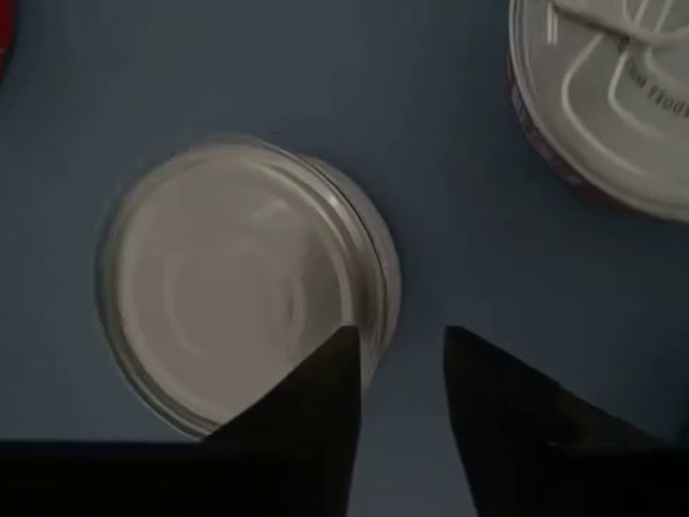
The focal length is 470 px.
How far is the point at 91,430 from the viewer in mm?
193

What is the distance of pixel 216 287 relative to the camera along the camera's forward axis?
0.395 feet

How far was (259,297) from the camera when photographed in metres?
0.118

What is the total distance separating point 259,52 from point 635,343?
143mm

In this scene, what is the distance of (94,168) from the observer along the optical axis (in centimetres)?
17.3

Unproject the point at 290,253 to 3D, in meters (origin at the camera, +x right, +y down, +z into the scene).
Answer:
(-0.013, -0.001, 0.114)

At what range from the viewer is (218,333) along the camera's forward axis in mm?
122

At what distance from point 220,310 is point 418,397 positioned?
70 mm

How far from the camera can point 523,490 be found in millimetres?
66

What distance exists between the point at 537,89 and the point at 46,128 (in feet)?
0.567

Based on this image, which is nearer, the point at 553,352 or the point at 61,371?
the point at 553,352

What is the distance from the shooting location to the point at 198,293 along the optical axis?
122 millimetres

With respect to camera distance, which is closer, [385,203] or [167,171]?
[167,171]

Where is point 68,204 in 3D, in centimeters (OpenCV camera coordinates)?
(-10.6, -2.1, 17.9)

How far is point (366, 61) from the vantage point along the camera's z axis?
0.453ft

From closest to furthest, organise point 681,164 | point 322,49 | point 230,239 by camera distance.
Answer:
point 681,164 < point 230,239 < point 322,49

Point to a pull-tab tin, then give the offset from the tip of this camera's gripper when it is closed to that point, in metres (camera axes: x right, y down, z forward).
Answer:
[672, 99], offset (0.054, -0.052, -0.016)

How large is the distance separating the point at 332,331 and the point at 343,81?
0.077 metres
